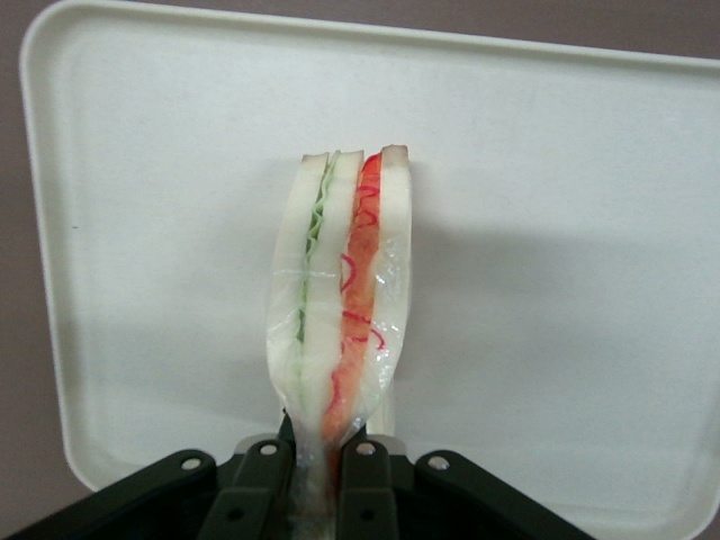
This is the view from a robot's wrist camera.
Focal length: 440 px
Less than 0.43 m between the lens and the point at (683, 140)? yes
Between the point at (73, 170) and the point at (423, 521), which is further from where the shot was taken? the point at (73, 170)
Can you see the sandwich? yes
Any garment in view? no
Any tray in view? yes
